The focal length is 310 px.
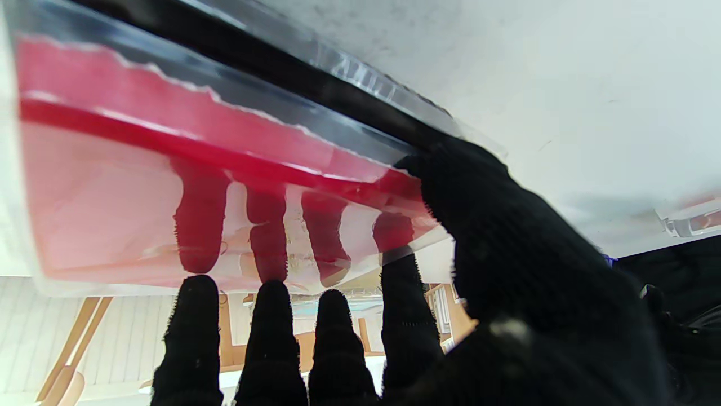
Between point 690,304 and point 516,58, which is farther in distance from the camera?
point 690,304

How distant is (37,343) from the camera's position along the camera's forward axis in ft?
1.005

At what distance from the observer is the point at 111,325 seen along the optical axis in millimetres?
353

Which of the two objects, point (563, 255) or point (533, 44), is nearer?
point (563, 255)

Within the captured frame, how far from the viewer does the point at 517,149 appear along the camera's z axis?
0.189m

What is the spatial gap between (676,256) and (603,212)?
102.7cm

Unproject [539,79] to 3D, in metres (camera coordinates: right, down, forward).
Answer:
(0.084, -0.057, 0.135)

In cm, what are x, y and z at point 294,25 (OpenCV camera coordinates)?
(-1.8, -5.8, 9.8)

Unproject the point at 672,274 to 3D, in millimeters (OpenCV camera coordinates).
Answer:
(1042, 217, 977)

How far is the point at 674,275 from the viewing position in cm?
97.3

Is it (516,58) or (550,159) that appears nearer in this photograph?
(516,58)

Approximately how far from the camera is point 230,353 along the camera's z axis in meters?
0.406

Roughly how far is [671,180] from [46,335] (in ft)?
2.045

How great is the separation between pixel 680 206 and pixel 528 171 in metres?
0.286

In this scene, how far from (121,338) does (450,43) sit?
44.2 cm

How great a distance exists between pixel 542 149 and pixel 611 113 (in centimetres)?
3.8

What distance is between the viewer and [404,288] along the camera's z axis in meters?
0.131

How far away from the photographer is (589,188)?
0.266 m

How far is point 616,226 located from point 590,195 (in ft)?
0.591

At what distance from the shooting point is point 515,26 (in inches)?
4.29

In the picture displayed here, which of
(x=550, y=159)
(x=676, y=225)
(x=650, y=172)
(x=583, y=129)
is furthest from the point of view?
(x=676, y=225)

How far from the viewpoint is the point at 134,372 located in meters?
0.347

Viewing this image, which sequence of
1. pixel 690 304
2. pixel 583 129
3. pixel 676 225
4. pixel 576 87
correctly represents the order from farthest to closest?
1. pixel 690 304
2. pixel 676 225
3. pixel 583 129
4. pixel 576 87
